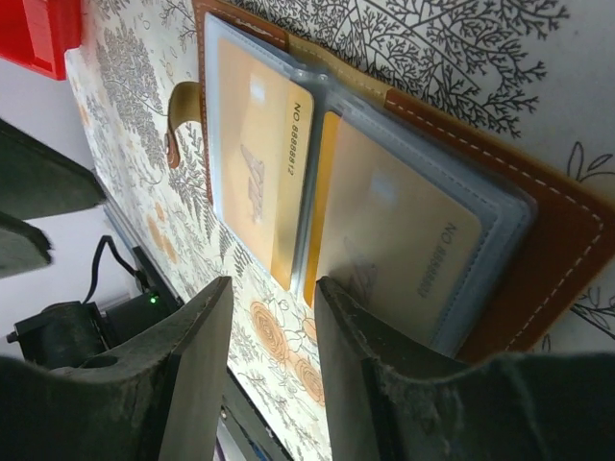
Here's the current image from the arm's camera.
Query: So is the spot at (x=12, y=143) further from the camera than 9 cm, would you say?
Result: Yep.
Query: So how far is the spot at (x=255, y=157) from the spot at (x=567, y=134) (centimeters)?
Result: 9.9
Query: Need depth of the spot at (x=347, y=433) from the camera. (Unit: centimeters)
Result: 8.2
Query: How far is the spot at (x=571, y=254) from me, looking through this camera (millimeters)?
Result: 84
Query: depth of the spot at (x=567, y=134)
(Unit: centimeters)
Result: 8.1
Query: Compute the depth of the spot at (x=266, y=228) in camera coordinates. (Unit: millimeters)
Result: 166
